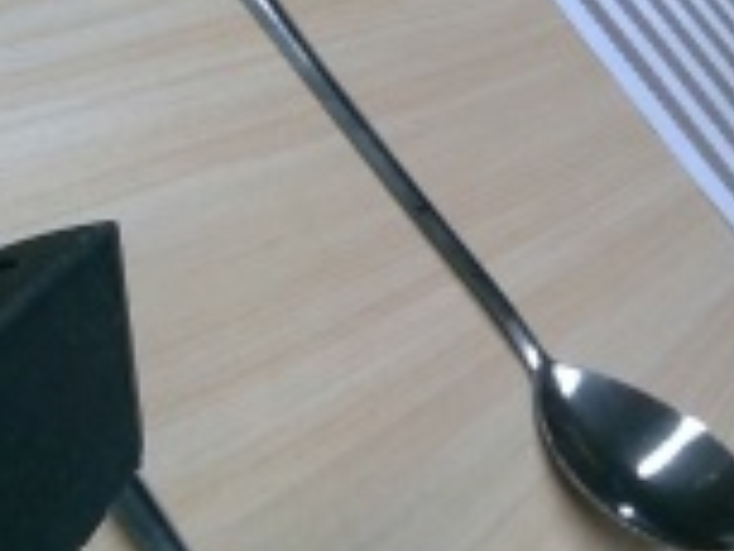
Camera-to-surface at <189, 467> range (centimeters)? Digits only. 16.4
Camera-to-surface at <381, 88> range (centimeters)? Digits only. 23.9
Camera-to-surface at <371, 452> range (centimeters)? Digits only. 18.3
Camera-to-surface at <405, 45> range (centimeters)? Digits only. 25.3
